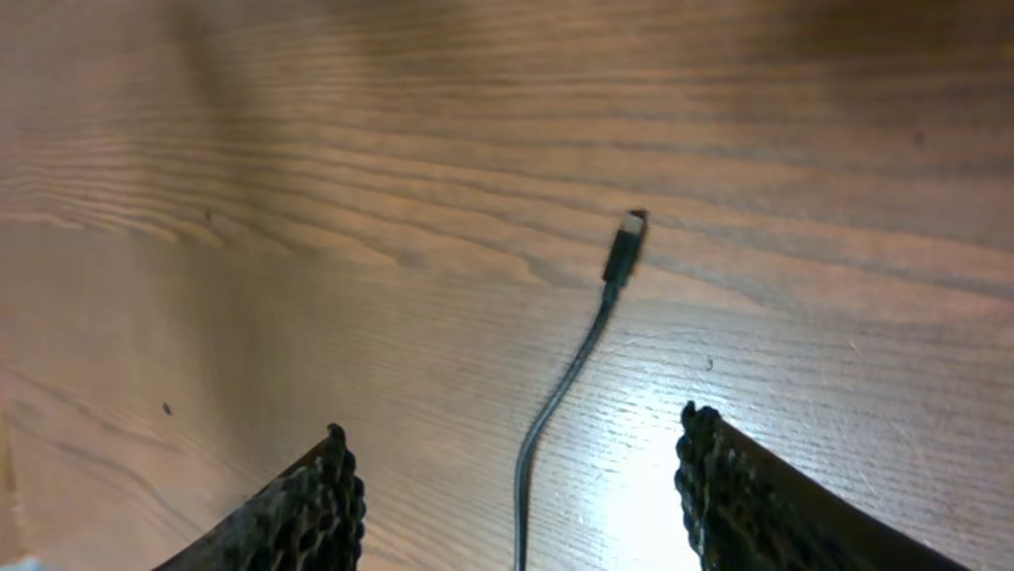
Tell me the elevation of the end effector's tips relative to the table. About 0.137 m
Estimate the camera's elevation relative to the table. About 0.213 m
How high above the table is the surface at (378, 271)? About 0.000 m
